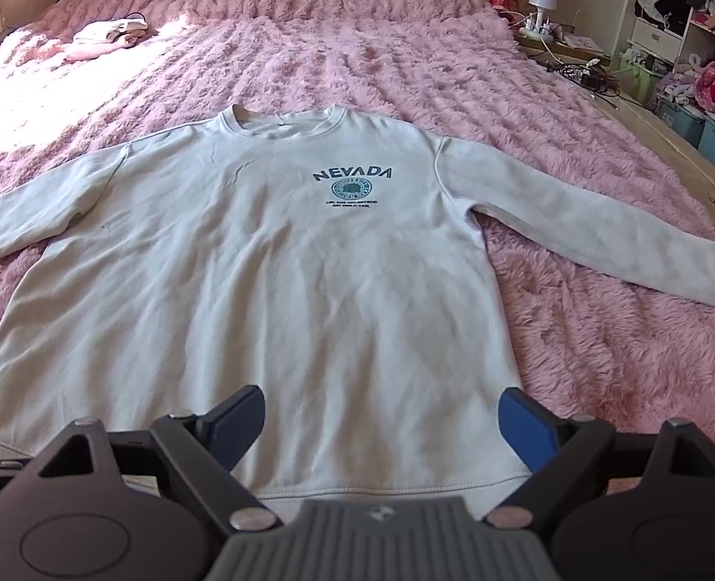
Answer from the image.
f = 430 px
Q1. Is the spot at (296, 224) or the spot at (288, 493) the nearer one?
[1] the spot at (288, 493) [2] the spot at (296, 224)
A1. [1] the spot at (288, 493)

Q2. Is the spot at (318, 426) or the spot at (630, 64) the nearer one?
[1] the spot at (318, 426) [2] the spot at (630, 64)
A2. [1] the spot at (318, 426)

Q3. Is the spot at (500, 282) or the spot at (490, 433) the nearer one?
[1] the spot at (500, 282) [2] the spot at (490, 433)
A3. [2] the spot at (490, 433)

